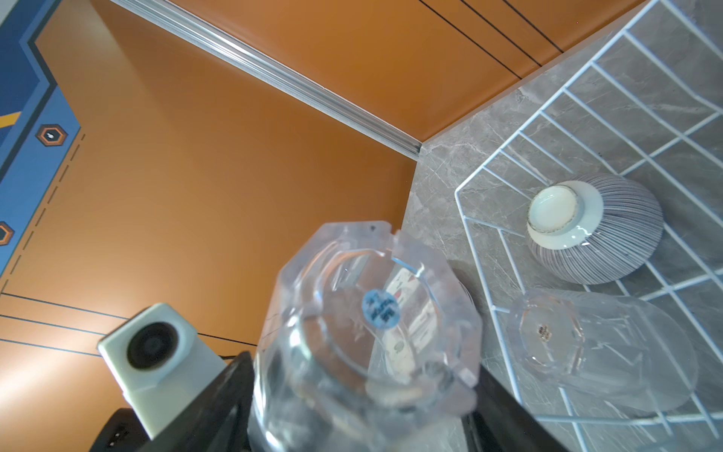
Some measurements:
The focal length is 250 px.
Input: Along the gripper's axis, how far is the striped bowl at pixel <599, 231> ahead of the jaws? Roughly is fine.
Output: The striped bowl at pixel <599, 231>: 142 millimeters.
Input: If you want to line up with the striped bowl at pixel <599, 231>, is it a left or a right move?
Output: The striped bowl at pixel <599, 231>? right.
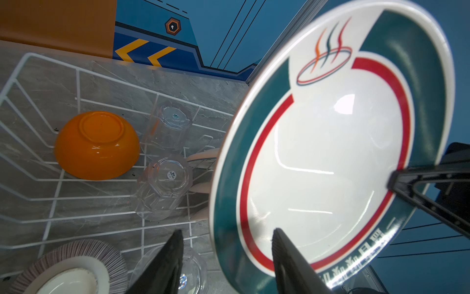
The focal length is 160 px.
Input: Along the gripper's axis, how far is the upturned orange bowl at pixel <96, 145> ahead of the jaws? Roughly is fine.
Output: The upturned orange bowl at pixel <96, 145>: 157 millimeters.
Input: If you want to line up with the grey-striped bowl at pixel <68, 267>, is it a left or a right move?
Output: The grey-striped bowl at pixel <68, 267>? left.
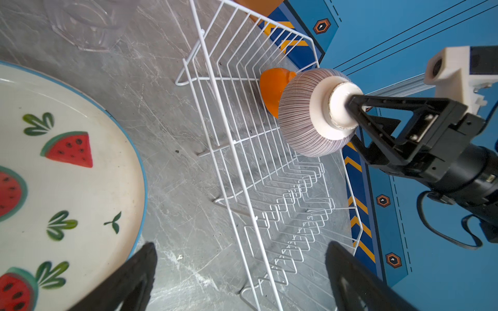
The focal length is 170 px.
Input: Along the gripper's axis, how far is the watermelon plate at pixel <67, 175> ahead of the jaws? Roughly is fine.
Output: The watermelon plate at pixel <67, 175>: 71 millimeters.
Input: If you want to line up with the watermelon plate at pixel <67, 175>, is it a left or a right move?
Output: The watermelon plate at pixel <67, 175>? left.
